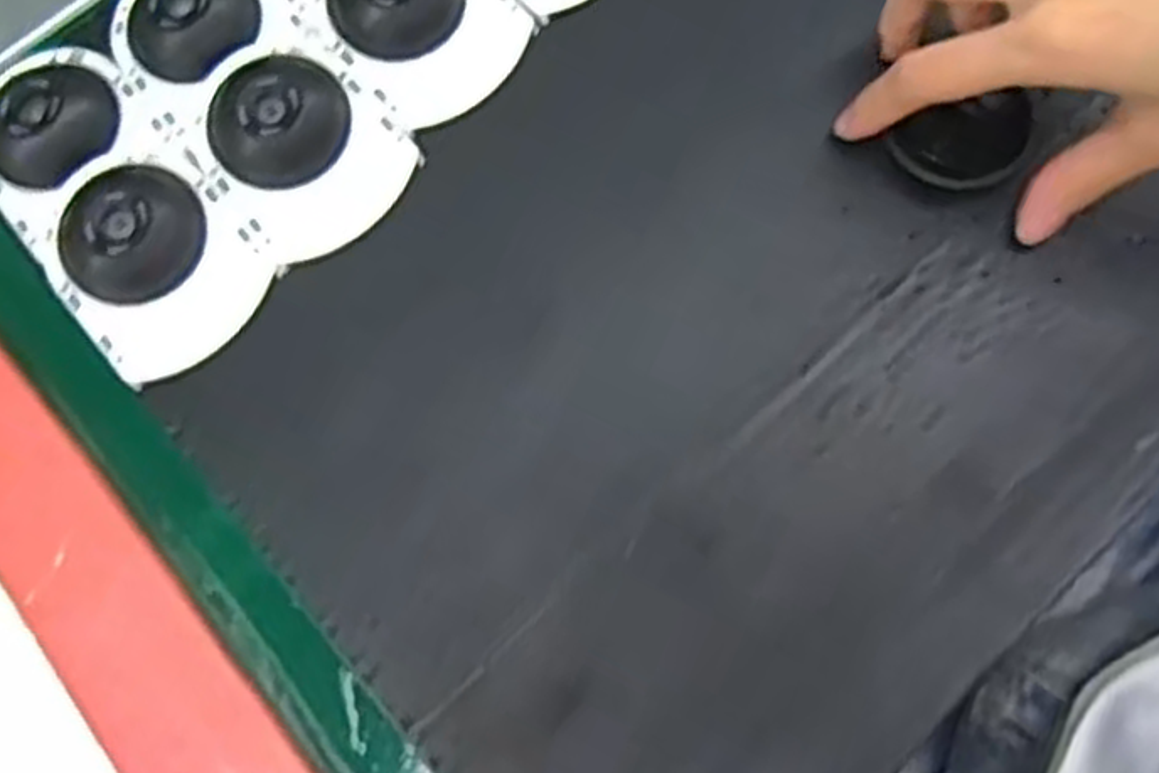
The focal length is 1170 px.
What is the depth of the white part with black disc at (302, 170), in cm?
39.1
